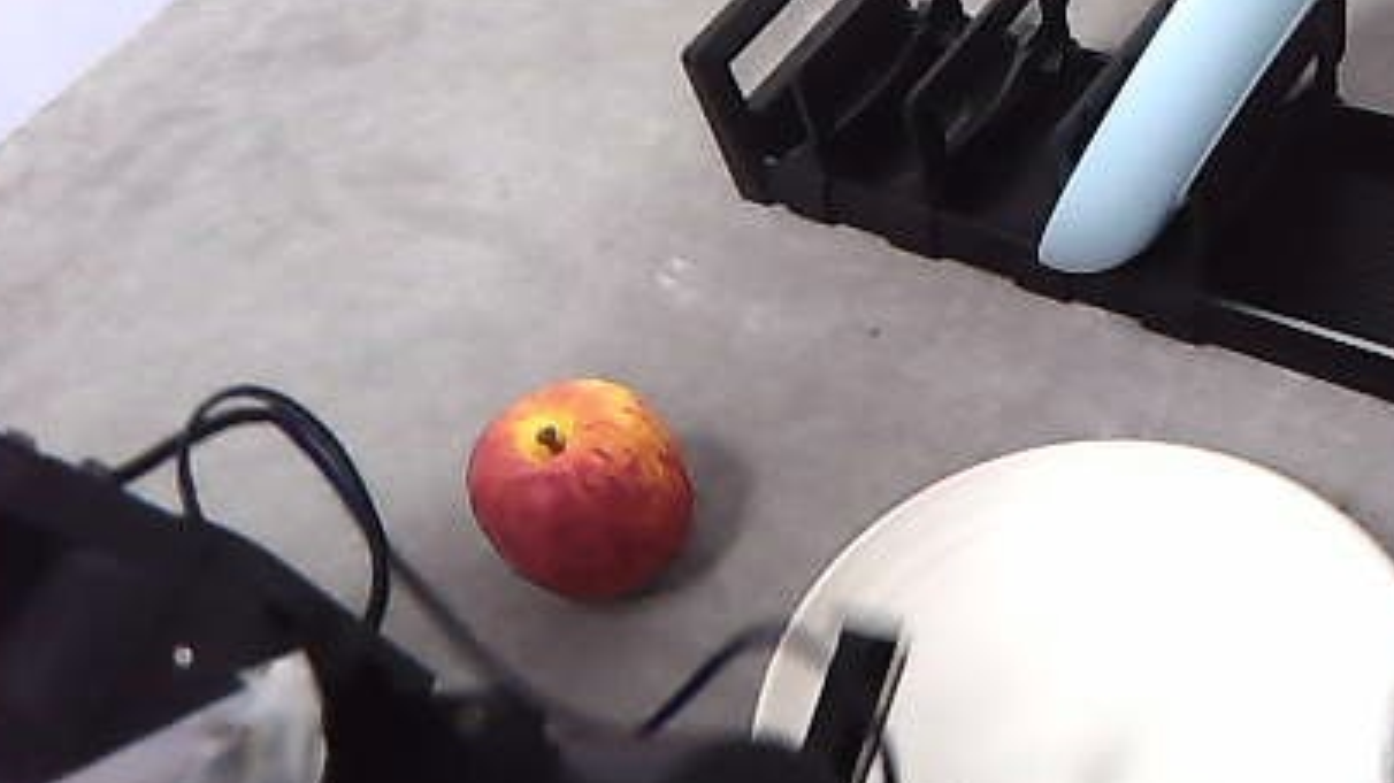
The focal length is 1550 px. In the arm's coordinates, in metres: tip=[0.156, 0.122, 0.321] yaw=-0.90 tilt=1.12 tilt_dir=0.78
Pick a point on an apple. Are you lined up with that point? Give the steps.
Apple: at (577, 481)
Going straight down, the gripper lands: below the image
Gap right in the image ≈ -0.147 m
Gap up in the image ≈ 0.255 m
Image right, in the arm's axes = (cos(yaw), sin(yaw)) = (cos(-0.90), sin(-0.90)) = (0.622, -0.783)
Image up, in the arm's axes = (-sin(yaw), cos(yaw)) = (0.783, 0.622)
Move = gap right × image right + gap up × image up = -0.147 × (0.622, -0.783) + 0.255 × (0.783, 0.622) = (0.108, 0.274) m
New position = tip + move = (0.156, 0.122) + (0.108, 0.274) = (0.264, 0.396) m
Length of the move = √(0.108² + 0.274²) = 0.295 m
Lined up (within 0.02 m)? 0.295 ≥ 0.02, so no
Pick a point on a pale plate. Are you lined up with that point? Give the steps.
Pale plate: at (1161, 646)
Going straight down, the gripper lands: below the image
Gap right in the image ≈ 0.032 m
Gap up in the image ≈ 0.202 m
Image right, in the arm's axes = (cos(yaw), sin(yaw)) = (cos(-0.90), sin(-0.90)) = (0.622, -0.783)
Image up, in the arm's axes = (-sin(yaw), cos(yaw)) = (0.783, 0.622)
Move = gap right × image right + gap up × image up = 0.032 × (0.622, -0.783) + 0.202 × (0.783, 0.622) = (0.178, 0.101) m
New position = tip + move = (0.156, 0.122) + (0.178, 0.101) = (0.334, 0.223) m
Length of the move = √(0.178² + 0.101²) = 0.205 m
Lined up (within 0.02 m)? 0.205 ≥ 0.02, so no
